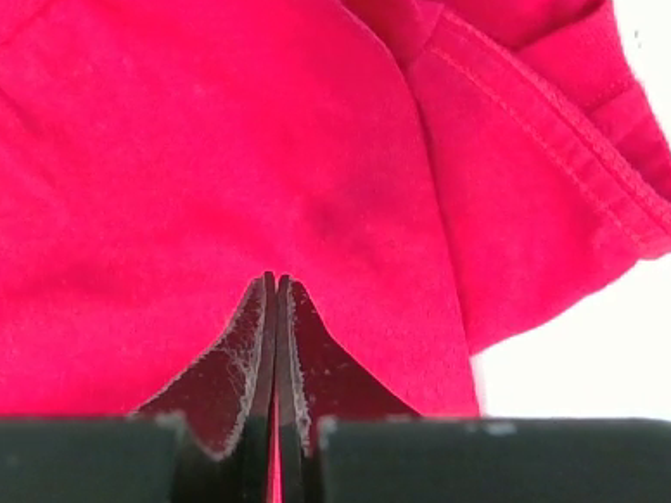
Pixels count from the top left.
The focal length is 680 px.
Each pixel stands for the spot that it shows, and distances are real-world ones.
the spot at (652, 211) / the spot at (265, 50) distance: 3.6 inches
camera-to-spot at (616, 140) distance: 6.0 inches
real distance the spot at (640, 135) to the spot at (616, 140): 0.2 inches
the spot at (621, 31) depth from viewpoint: 6.2 inches
